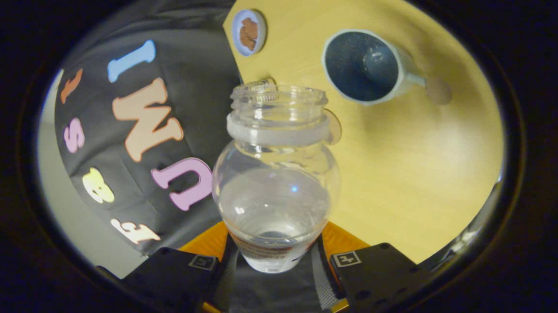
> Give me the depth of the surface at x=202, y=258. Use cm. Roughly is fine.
6 centimetres
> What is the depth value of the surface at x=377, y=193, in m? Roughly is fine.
0.29 metres
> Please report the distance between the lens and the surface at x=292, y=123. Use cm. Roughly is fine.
6 centimetres
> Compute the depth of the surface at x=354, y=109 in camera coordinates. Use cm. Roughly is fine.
25 centimetres
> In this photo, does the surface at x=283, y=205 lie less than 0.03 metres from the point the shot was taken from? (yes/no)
No
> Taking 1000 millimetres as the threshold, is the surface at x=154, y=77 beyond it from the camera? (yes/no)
No
